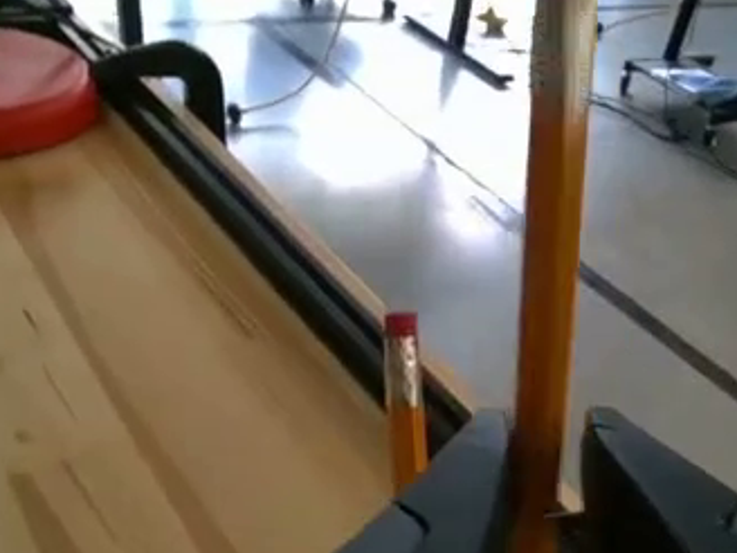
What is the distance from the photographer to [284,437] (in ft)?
1.049

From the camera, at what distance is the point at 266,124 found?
2465 millimetres

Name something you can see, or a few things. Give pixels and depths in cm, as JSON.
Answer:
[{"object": "orange pencil", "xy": [544, 223], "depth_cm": 9.2}]

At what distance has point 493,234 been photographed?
207.8 centimetres

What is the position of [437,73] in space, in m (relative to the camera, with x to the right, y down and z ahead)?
(0.289, -0.827, 3.026)

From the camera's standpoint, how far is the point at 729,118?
2.840 m

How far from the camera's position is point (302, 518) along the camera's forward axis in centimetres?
28.8

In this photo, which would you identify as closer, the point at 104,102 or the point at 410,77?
the point at 104,102

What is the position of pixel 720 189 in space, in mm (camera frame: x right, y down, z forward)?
(1260, -315, 2486)

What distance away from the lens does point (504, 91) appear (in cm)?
296.4

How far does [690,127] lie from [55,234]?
287.9cm

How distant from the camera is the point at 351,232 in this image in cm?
201.2

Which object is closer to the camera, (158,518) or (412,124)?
(158,518)

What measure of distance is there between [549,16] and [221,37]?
10.205 feet

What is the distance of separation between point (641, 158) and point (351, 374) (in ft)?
8.278

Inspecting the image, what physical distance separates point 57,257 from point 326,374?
15.7 centimetres

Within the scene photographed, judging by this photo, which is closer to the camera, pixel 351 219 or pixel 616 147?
pixel 351 219

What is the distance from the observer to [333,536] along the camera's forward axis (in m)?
0.283
